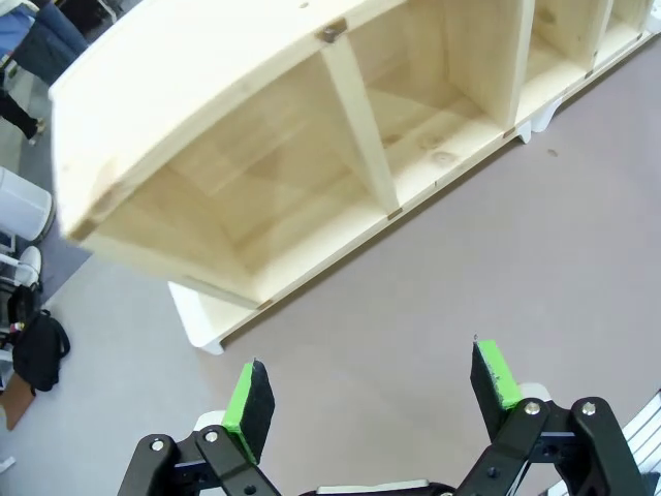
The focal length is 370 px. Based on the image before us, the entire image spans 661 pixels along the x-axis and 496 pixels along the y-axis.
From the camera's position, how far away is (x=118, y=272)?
5.831 ft

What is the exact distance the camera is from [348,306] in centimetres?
48.1

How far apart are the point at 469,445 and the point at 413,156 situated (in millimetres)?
359

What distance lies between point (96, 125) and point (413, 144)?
0.357 m

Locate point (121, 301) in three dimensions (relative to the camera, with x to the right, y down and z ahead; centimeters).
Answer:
(-107.9, 24.5, 171.9)

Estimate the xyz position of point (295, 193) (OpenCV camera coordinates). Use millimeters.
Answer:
(-44, -77, 475)

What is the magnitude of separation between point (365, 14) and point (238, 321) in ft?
1.260

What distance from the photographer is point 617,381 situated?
348 mm

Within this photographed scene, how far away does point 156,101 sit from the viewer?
195mm

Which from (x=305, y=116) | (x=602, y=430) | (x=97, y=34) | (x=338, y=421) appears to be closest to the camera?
(x=602, y=430)

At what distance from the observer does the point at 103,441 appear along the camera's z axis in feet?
5.016

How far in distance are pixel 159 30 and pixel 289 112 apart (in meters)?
0.256

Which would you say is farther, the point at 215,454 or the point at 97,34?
the point at 97,34

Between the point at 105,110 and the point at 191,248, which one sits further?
the point at 191,248

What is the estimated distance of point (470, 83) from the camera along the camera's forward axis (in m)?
0.416

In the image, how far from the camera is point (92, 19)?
8.979ft

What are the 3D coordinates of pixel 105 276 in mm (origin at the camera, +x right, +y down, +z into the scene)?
(-1231, 124, 1800)

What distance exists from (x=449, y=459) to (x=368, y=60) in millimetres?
520

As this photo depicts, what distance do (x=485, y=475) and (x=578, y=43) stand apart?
1.853 ft

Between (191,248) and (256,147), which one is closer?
(191,248)

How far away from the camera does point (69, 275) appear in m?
1.913

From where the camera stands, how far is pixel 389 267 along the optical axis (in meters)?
0.481

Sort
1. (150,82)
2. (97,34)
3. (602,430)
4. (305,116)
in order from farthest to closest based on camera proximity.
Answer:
(97,34)
(305,116)
(150,82)
(602,430)
